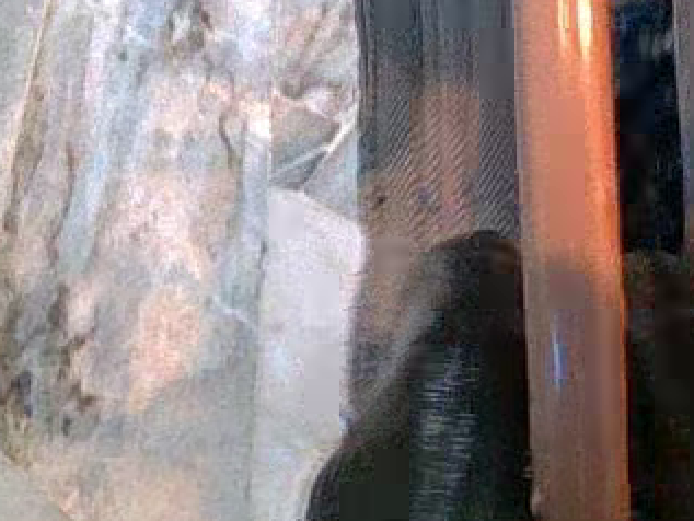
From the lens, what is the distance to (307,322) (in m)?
0.89

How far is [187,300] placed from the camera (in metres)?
0.94

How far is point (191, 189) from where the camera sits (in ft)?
3.29

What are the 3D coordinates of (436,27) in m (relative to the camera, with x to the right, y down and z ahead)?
(0.017, -0.044, 0.170)

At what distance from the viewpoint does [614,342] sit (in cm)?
6.2

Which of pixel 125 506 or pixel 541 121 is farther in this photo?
pixel 125 506

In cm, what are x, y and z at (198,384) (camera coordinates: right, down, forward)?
(-14.1, 12.0, 89.5)

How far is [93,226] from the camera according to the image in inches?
39.90

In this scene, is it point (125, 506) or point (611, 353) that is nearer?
point (611, 353)

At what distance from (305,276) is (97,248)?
0.24 meters

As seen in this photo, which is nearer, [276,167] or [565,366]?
[565,366]

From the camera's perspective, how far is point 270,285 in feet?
3.03

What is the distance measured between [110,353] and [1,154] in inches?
12.24

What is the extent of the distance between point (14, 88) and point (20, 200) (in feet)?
0.54

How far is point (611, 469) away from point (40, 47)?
120.0 cm

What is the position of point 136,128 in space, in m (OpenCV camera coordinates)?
(-0.235, -0.150, 1.062)

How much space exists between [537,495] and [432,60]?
0.400 feet

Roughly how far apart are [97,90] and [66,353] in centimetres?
33.1

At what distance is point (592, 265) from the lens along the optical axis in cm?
6.2

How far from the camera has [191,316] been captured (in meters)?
0.93

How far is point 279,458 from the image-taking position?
84.0cm
